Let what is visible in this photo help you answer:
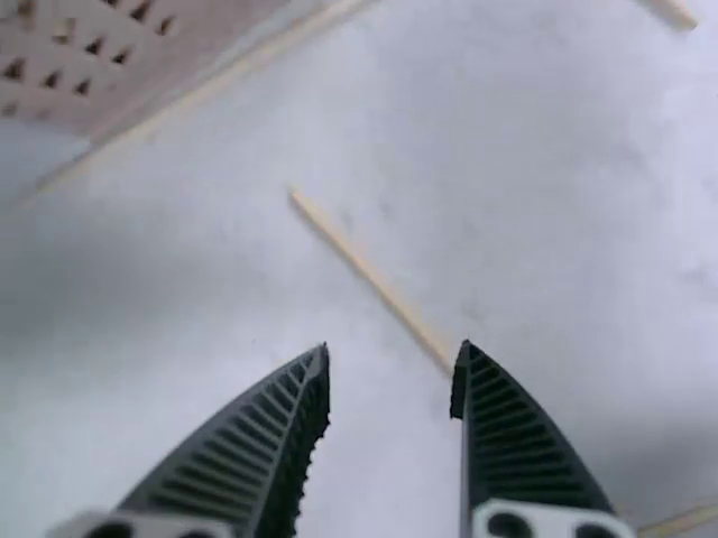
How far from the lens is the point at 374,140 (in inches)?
7.92

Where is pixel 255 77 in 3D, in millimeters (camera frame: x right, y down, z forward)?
(-41, -75, 197)

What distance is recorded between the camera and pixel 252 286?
0.691 feet

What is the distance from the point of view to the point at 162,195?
0.20m

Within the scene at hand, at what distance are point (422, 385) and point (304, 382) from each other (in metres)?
0.12

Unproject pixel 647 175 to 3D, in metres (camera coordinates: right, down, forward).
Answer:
(0.115, -0.038, 0.203)

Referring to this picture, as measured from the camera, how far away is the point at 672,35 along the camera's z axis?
0.20 meters

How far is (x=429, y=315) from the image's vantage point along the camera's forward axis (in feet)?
0.70

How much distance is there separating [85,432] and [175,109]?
14.3 cm

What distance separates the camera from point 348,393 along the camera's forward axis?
0.22 metres

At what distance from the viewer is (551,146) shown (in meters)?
0.20

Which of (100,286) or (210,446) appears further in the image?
(100,286)

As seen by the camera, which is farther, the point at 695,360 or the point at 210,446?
the point at 695,360

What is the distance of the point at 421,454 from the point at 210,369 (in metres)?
0.10

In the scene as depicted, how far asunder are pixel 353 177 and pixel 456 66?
0.190 feet

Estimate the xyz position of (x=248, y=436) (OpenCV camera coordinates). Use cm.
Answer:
(-2.1, 3.1, 9.5)

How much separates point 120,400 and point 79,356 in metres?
0.03

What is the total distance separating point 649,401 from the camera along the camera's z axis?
0.22 m

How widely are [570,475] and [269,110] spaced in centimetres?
16.6

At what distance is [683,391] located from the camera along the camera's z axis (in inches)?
8.58

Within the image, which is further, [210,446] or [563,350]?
[563,350]
